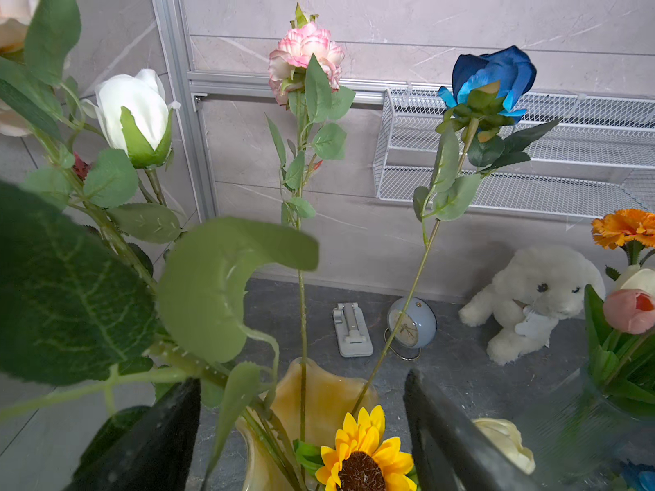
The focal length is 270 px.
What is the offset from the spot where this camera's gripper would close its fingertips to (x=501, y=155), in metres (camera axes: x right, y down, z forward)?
(0.154, -0.118, 0.147)

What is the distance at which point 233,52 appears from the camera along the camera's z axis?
17.22 inches

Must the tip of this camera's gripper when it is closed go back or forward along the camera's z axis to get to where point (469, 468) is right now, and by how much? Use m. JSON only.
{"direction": "back", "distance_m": 0.030}

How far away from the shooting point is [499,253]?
0.65 metres

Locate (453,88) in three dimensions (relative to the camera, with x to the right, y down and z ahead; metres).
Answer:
(0.111, -0.132, 0.253)

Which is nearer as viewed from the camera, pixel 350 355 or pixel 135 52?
pixel 135 52

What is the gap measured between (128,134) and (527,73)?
0.30m

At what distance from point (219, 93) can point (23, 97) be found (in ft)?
1.22

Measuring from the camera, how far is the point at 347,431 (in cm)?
20.4

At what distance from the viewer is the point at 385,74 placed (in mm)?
452

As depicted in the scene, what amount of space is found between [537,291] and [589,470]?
0.22 meters

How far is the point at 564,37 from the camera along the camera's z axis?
1.375 ft

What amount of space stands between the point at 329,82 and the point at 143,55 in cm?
32.2

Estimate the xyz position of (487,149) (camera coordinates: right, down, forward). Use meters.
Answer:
(0.134, -0.077, 0.246)

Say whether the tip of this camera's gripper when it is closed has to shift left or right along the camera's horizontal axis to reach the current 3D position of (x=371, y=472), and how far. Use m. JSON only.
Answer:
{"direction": "right", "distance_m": 0.039}

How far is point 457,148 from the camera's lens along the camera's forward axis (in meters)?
0.23

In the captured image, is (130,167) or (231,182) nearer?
(130,167)

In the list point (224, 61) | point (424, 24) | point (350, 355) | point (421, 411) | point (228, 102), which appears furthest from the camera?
point (350, 355)

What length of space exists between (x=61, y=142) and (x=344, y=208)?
491mm

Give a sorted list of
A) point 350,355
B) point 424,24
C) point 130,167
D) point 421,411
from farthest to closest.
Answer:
point 350,355 > point 424,24 > point 130,167 > point 421,411

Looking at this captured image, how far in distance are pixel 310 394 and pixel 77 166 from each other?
11.00 inches

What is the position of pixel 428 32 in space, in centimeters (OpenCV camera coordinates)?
(14.9, -30.0, 41.8)

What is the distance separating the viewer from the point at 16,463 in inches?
10.34

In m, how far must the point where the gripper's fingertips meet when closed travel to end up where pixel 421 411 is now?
0.04

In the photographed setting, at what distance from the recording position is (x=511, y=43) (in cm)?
42.6

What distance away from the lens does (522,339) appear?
1.837ft

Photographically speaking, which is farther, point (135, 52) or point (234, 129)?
point (234, 129)
